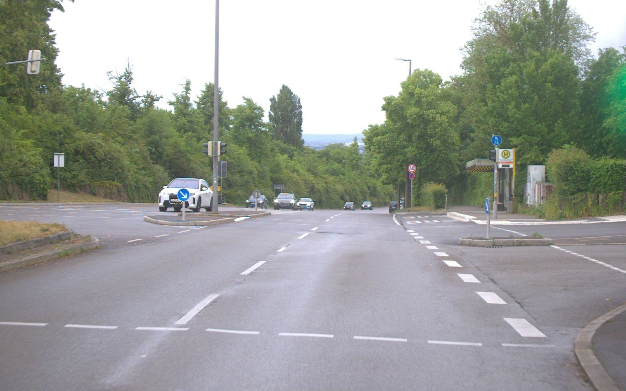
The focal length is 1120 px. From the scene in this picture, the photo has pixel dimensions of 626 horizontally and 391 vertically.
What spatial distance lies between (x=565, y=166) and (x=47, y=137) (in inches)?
1515

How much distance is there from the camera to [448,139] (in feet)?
257

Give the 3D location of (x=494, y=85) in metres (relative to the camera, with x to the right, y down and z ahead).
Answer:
(9.70, -5.60, 59.11)

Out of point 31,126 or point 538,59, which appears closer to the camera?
point 538,59

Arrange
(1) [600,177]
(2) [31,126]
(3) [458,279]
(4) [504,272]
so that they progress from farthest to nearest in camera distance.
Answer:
(2) [31,126], (1) [600,177], (4) [504,272], (3) [458,279]

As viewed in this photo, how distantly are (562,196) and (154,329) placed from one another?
117 feet

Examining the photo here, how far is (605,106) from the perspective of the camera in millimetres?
55687

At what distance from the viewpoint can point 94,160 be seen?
7436 cm

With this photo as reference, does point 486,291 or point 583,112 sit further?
point 583,112

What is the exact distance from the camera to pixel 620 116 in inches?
2155

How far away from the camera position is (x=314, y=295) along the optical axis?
1528 centimetres

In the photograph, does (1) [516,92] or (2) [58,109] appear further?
(2) [58,109]

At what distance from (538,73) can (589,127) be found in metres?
4.39

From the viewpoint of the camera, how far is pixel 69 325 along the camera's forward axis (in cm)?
1165

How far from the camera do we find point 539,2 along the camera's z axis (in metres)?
62.0

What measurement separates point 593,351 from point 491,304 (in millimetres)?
4583

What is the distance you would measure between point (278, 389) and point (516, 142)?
162 ft

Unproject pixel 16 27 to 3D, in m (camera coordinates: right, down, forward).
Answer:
(-5.94, -3.28, 22.52)

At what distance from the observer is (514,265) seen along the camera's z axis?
21.7 metres

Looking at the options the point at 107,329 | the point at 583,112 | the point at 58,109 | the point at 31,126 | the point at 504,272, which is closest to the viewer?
the point at 107,329

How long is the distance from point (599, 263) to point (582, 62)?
34060 mm

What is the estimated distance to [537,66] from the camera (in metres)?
55.6

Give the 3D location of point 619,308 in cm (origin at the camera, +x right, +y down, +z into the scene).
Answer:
(400, 150, 1450)
